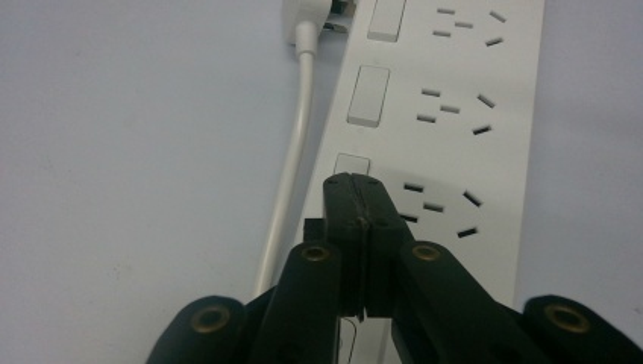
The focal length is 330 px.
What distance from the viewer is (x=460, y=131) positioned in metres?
0.137

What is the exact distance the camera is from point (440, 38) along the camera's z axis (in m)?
0.150

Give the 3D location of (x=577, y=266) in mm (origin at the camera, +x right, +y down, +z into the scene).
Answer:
(111, 37, 142)

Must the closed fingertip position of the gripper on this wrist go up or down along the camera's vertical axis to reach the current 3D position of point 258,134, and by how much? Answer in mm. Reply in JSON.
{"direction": "up", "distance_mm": 32}

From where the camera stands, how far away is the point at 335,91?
5.88 inches

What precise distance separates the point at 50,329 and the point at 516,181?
0.223 metres

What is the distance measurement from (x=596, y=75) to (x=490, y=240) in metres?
0.112

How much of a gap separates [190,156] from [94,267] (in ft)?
0.240

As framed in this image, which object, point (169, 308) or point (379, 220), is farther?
point (169, 308)

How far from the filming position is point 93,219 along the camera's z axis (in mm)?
173

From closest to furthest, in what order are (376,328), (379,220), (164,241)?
(379,220)
(376,328)
(164,241)

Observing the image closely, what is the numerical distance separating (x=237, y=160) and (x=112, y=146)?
0.242 ft

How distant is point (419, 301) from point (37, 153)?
0.224m

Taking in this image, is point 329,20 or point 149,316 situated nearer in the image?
point 149,316

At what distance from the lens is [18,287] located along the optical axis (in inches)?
6.59

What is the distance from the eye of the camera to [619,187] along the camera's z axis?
14.8 cm

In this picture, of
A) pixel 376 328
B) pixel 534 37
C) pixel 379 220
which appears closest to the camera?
pixel 379 220

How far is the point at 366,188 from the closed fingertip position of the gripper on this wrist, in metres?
0.021

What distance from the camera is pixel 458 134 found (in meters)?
0.137

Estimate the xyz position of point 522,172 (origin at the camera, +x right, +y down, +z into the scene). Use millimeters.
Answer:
(80, -4, 130)

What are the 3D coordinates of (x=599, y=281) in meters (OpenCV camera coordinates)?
(0.119, 0.043, 0.140)

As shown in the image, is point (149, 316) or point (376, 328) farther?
point (149, 316)

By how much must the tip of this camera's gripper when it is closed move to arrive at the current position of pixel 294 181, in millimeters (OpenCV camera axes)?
(-21, -7, 38)

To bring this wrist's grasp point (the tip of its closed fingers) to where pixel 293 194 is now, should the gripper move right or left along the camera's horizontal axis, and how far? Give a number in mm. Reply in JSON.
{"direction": "left", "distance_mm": 22}

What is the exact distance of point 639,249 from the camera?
0.463 ft

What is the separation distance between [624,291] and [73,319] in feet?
0.820

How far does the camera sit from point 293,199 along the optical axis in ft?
0.528
